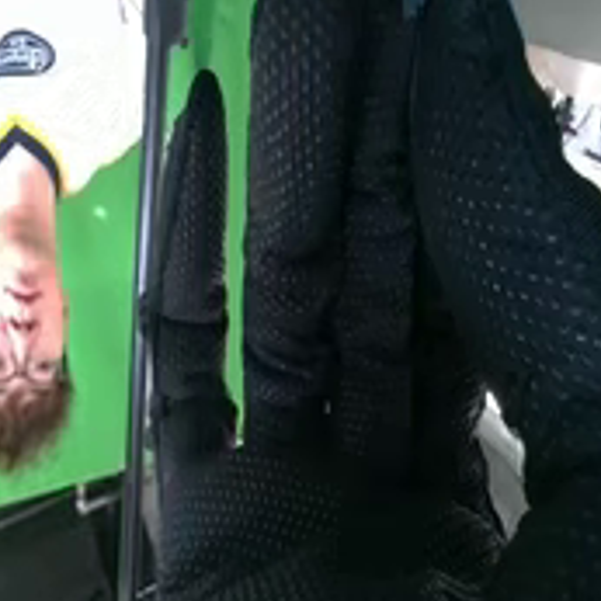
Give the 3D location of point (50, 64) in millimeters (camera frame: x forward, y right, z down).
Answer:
(675, -440, -233)

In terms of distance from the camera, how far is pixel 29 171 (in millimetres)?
715

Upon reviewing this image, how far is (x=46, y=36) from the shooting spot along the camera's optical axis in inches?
25.55

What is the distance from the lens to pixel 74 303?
1.274 meters

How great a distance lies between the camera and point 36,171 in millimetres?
725

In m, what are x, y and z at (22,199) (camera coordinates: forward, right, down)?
(0.708, -0.515, -0.105)

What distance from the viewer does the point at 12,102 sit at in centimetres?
66.5

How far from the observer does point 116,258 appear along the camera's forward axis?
1.350 metres

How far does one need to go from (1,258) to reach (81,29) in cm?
27.4

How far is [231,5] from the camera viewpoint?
4.426ft

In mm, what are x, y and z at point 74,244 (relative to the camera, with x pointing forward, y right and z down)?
(1239, -729, -101)

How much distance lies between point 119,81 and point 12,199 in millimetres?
232

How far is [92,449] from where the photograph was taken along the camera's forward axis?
4.707ft

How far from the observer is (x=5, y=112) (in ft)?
2.185
